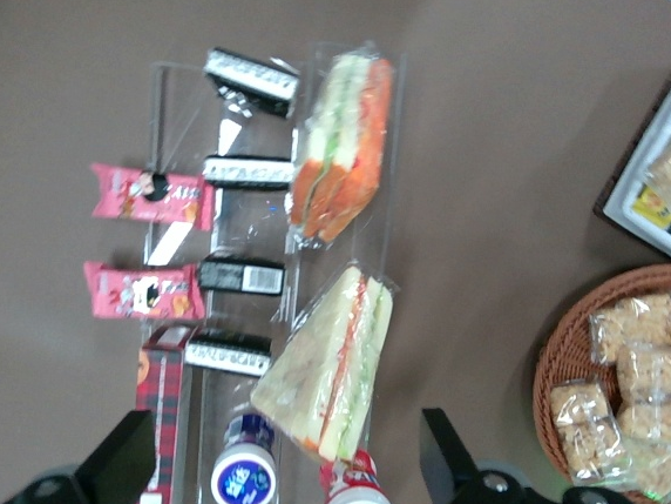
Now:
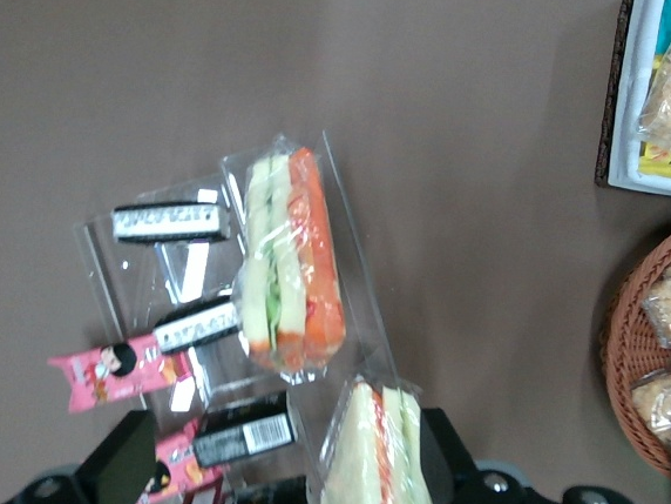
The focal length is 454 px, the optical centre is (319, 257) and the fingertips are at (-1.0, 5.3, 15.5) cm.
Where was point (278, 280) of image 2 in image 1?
[340, 132]
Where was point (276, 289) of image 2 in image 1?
[336, 138]
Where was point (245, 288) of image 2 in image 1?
[313, 127]
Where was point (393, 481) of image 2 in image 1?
[356, 336]
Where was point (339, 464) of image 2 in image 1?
[314, 319]
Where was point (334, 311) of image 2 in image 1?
[374, 171]
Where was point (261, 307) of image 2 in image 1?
[323, 142]
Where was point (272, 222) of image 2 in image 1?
[346, 96]
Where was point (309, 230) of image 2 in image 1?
[372, 112]
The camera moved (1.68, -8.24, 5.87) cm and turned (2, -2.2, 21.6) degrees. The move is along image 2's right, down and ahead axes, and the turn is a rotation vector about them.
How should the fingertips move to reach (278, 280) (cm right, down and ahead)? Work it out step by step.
Same point in image 1: (340, 132)
Lens distortion: small
Corrected for the turn = (340, 132) rotated by (-2, 2.2, -21.6) degrees = (313, 146)
Shift in y = 146 - 280 = -134 px
Pixels from centre = 146 - 257 = -111 px
Depth = (focal length × move down - pixels from centre × move ahead) / shift = (454 × (-8.24) - (-111) × 5.87) / (-134) = (-3740.96 - (-651.57)) / (-134) = -3089.39 / (-134) = 23.1 cm
Right of the camera = (x - centre x) × depth / focal length = (278 - 319) × 23.1 / 454 = -2.1 cm
Down from the camera = (y - centre y) × depth / focal length = (280 - 257) × 23.1 / 454 = 1.2 cm
Offset = (right, down, depth) - fingertips = (-2.1, 1.2, 23.1) - (-1.0, 5.3, 15.5) = (-1.1, -4.1, 7.6) cm
Between the fingers? no
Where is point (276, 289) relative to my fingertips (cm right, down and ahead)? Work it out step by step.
Same point in image 1: (336, 138)
Lens distortion: small
Corrected for the turn = (336, 138) rotated by (-2, 2.2, -21.6) degrees = (311, 153)
Shift in y = 153 - 289 = -136 px
Pixels from centre = 153 - 257 = -104 px
Depth = (focal length × move down - pixels from centre × move ahead) / shift = (454 × (-8.24) - (-104) × 5.87) / (-136) = (-3740.96 - (-610.48)) / (-136) = -3130.48 / (-136) = 23.0 cm
Right of the camera = (x - centre x) × depth / focal length = (276 - 319) × 23.0 / 454 = -2.2 cm
Down from the camera = (y - centre y) × depth / focal length = (289 - 257) × 23.0 / 454 = 1.6 cm
Offset = (right, down, depth) - fingertips = (-2.2, 1.6, 23.0) - (-1.0, 5.3, 15.5) = (-1.2, -3.7, 7.5) cm
Between the fingers? no
